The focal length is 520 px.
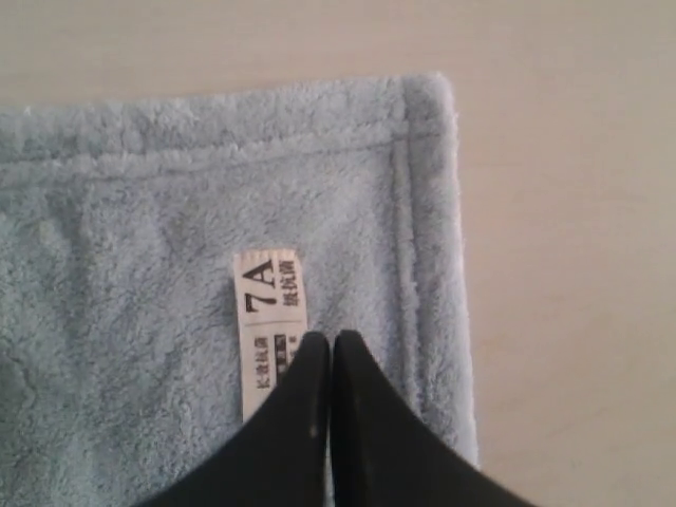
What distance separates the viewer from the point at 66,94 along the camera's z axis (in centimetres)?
15.5

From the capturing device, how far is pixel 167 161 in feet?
0.516

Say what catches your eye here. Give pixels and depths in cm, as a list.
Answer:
- white care tag [268, 327]: 15.7 cm

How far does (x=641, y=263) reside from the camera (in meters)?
0.176

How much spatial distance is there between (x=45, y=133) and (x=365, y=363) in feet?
0.388

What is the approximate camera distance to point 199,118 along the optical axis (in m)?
0.159

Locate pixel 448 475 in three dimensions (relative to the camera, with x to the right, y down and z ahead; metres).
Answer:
(0.014, 0.030, 0.065)

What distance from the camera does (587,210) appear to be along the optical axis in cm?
17.5

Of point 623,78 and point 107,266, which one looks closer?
point 107,266

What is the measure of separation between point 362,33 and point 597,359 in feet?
0.430

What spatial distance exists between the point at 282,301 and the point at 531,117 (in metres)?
0.102

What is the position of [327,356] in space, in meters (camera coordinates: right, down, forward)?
(-0.002, 0.025, 0.102)

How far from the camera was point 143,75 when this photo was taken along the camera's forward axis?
6.23 inches

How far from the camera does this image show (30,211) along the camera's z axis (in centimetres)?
15.2

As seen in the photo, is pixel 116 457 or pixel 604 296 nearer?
pixel 116 457

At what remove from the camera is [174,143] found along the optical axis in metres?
0.158

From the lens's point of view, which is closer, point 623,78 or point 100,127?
point 100,127

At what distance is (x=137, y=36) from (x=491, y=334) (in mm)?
144
